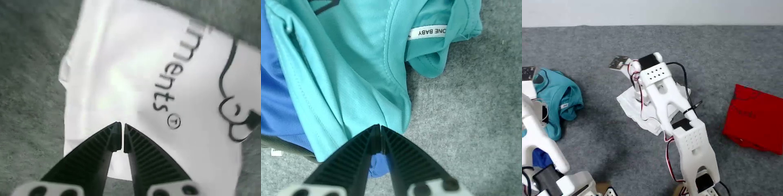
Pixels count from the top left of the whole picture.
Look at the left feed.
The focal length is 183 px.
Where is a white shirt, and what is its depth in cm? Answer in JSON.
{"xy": [134, 73], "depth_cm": 15.0}
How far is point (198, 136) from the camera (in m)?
0.170
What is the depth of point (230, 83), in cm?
15.8
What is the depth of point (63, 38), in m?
0.146
